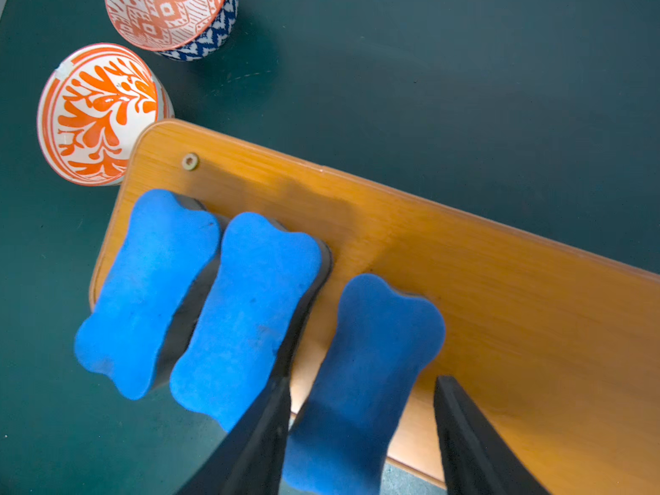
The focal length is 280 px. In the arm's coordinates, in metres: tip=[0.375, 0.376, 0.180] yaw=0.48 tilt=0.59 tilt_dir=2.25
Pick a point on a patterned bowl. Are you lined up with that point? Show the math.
Patterned bowl: pixel (178, 22)
Where the gripper would land: (366, 401)
Offset right in the image: about -0.200 m
Offset up in the image: about 0.271 m
Image right, in the arm's axes = (cos(yaw), sin(yaw)) = (cos(0.48), sin(0.48)) = (0.887, 0.462)
Image up, in the arm's axes = (-sin(yaw), cos(yaw)) = (-0.462, 0.887)
Move = offset right * image right + offset up * image up = -0.200 * (0.887, 0.462) + 0.271 * (-0.462, 0.887) = (-0.303, 0.148) m
Goal = tip + move = (0.375, 0.376) + (-0.303, 0.148) = (0.072, 0.524) m
Distance to move = sqrt((-0.303)^2 + 0.148^2) = 0.337 m
Lined up (within 0.02 m)? 0.337 >= 0.02, so no
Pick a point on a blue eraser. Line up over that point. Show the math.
Blue eraser: pixel (133, 335)
Where the gripper would land: (366, 401)
Offset right in the image: about -0.085 m
Offset up in the image: about 0.018 m
Image right, in the arm's axes = (cos(yaw), sin(yaw)) = (cos(0.48), sin(0.48)) = (0.887, 0.462)
Image up, in the arm's axes = (-sin(yaw), cos(yaw)) = (-0.462, 0.887)
Move = offset right * image right + offset up * image up = -0.085 * (0.887, 0.462) + 0.018 * (-0.462, 0.887) = (-0.084, -0.023) m
Goal = tip + move = (0.375, 0.376) + (-0.084, -0.023) = (0.291, 0.353) m
Distance to move = sqrt((-0.084)^2 + (-0.023)^2) = 0.087 m
Lined up before moving (within 0.02 m)? 0.087 >= 0.02, so no
